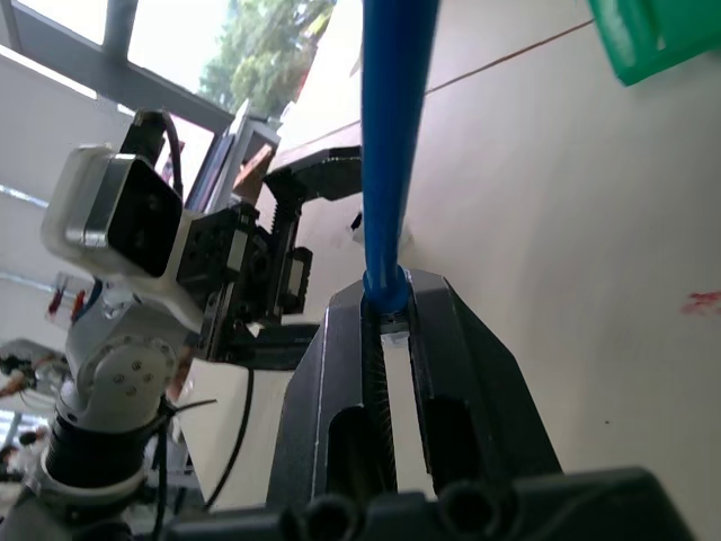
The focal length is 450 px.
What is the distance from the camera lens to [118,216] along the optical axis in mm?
158

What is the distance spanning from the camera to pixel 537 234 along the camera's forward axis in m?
0.21

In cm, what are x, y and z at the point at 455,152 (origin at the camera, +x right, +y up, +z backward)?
(6.5, 7.6, -28.7)

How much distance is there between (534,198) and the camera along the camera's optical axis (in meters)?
0.22

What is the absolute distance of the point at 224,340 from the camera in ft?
0.62

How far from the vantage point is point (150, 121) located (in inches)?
8.59

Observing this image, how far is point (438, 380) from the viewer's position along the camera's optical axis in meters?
0.07

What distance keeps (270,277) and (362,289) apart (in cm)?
12.4

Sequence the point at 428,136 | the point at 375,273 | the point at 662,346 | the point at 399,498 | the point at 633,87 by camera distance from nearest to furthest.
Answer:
the point at 399,498 < the point at 375,273 < the point at 662,346 < the point at 633,87 < the point at 428,136

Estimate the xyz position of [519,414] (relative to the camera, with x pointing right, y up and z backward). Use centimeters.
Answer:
(2.3, -2.0, -6.2)

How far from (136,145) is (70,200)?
0.07 m

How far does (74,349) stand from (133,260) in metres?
0.11

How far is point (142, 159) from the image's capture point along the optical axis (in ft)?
0.55

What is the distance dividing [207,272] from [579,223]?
0.16 meters

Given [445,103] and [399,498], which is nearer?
[399,498]

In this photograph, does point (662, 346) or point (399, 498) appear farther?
point (662, 346)

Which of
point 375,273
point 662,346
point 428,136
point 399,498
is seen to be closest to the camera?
point 399,498

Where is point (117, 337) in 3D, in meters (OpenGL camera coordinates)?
(-0.124, -0.035, -0.231)

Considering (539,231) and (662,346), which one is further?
(539,231)

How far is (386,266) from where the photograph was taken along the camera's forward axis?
7.4 cm

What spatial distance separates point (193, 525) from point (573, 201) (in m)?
0.20

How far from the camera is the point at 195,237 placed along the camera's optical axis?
0.19m
